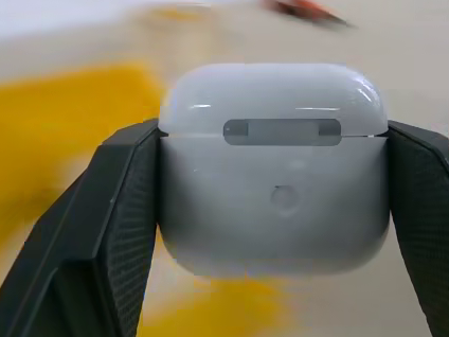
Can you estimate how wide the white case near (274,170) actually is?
Roughly 4.9 cm.
